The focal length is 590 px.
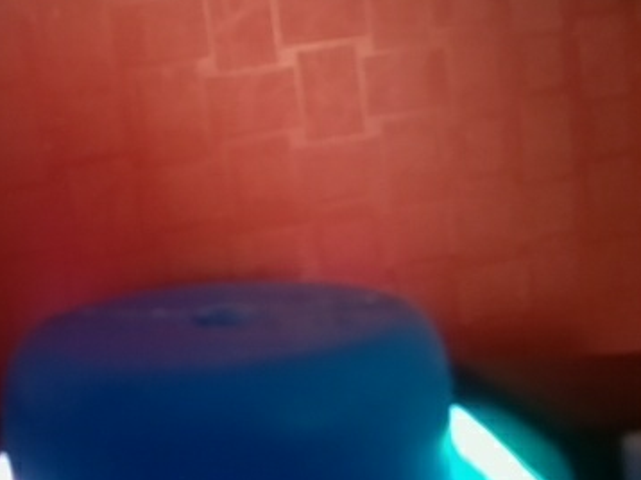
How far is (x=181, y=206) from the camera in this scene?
59mm

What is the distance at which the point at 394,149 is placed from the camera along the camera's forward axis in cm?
6.3

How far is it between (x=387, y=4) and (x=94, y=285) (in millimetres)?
42

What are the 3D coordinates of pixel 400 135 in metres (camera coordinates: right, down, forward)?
(0.008, -0.011, 0.063)

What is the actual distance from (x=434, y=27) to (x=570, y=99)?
0.02 metres

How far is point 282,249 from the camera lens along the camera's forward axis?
0.06 meters

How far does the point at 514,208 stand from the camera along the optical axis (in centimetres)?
6.9

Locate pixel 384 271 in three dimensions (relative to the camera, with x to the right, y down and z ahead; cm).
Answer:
(0.7, 0.3, 6.6)

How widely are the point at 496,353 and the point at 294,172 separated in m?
0.03

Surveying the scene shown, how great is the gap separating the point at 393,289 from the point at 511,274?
0.01m

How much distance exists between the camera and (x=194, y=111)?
2.24 inches

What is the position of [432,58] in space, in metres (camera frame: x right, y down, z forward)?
(0.012, -0.019, 0.063)

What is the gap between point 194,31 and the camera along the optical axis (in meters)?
0.06

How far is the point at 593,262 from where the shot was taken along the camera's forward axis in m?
0.07

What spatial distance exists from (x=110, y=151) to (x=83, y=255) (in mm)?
11

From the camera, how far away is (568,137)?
0.07 metres

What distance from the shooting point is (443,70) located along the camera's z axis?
0.06 metres

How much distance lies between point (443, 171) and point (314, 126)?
0.01 metres
